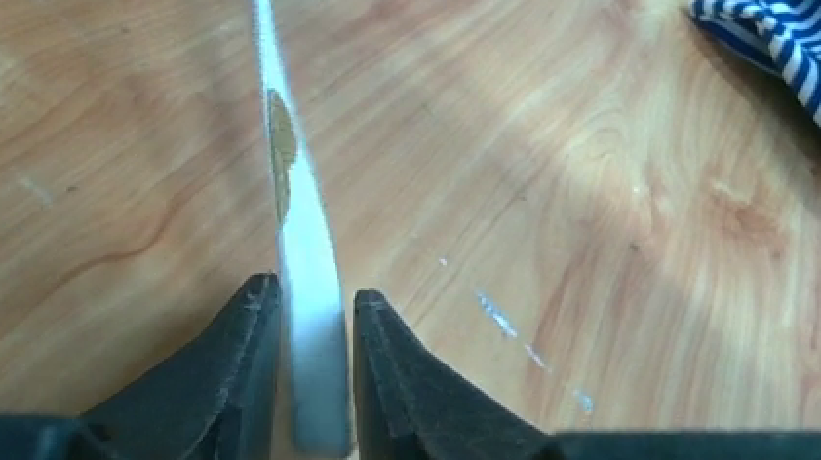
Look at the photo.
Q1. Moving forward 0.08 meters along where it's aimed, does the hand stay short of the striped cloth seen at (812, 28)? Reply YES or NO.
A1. YES

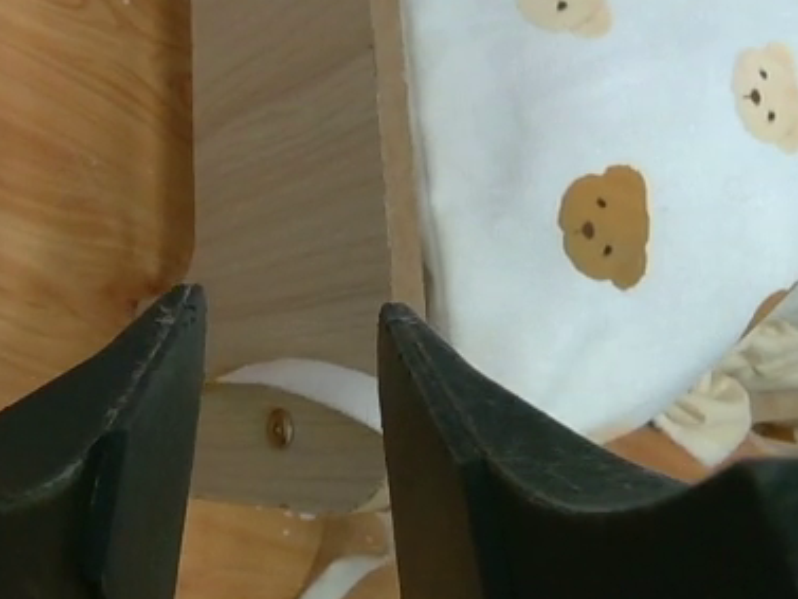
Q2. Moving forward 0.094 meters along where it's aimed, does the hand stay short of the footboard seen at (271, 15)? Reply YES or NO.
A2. YES

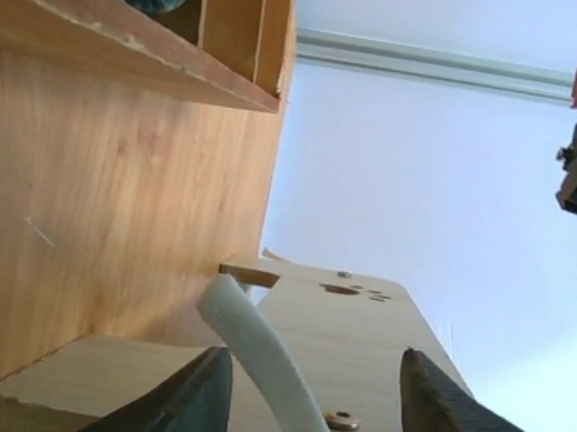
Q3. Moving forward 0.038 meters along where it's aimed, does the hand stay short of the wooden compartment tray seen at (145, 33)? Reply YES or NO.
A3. NO

